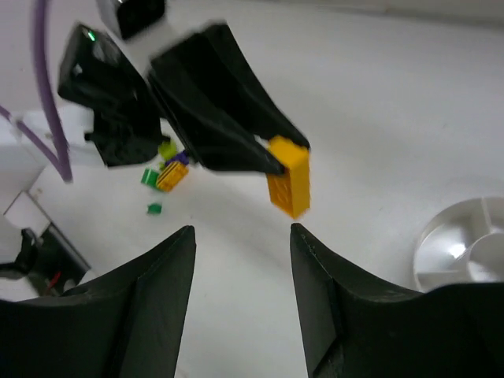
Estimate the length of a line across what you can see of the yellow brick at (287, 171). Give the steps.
Physical size ≈ 6.2 cm
Edges: (287, 139), (289, 214)
Size in pixels = √((289 - 287)² + (214 - 139)²) = 75 px
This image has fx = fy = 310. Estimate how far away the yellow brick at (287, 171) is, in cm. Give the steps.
Distance = focal length × physical size / size in pixels = 310 × 6.2 / 75 = 25.6 cm
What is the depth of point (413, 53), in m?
0.503
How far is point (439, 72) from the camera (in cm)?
47.3
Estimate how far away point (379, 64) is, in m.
0.522
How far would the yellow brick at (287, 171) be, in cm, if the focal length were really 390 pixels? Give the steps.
Distance = focal length × physical size / size in pixels = 390 × 6.2 / 75 = 32.2 cm
